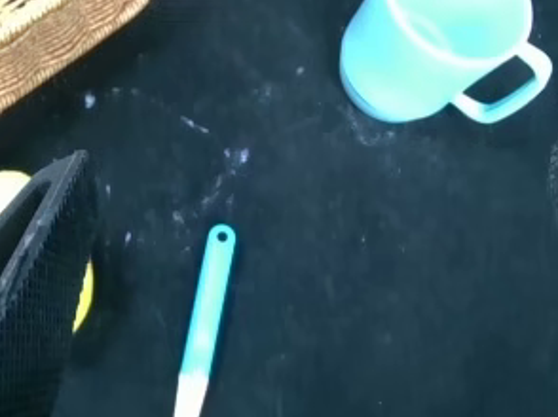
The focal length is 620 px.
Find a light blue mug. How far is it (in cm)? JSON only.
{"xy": [443, 21], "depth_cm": 35.1}
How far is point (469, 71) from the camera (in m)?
0.299
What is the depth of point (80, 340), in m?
0.305
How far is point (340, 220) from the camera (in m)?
0.354
